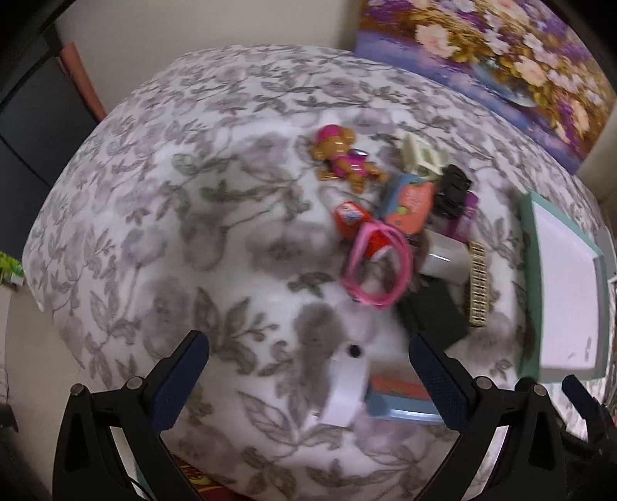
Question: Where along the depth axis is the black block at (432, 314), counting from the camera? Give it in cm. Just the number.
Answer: 15.4

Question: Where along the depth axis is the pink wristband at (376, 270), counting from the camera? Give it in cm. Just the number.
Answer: 19.3

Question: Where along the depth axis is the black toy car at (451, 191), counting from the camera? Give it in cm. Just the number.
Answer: 19.0

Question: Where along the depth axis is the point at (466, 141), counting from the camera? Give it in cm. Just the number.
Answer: 25.1

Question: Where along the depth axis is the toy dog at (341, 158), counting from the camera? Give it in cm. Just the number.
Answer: 20.5

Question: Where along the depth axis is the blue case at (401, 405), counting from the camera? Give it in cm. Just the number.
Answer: 12.4

